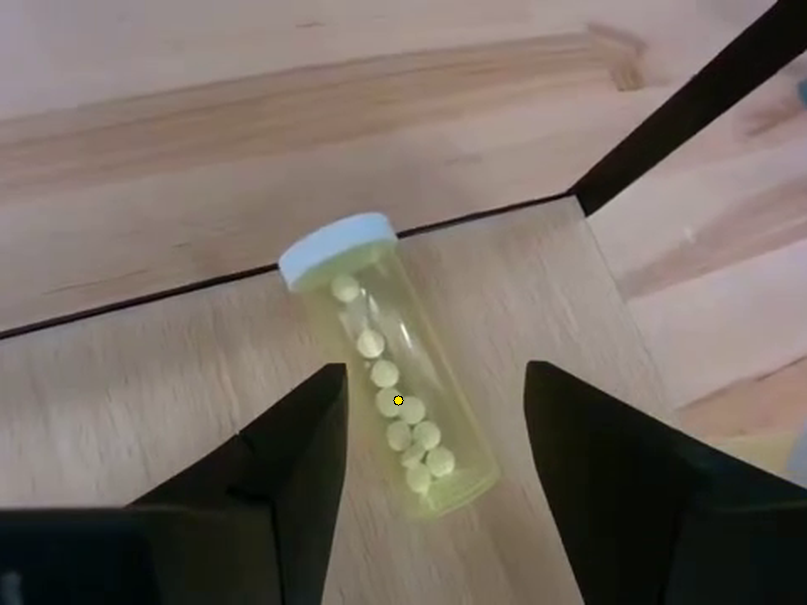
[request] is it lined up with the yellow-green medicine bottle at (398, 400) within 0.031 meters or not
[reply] Yes
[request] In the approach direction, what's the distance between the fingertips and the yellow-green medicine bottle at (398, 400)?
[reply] 0.014 meters
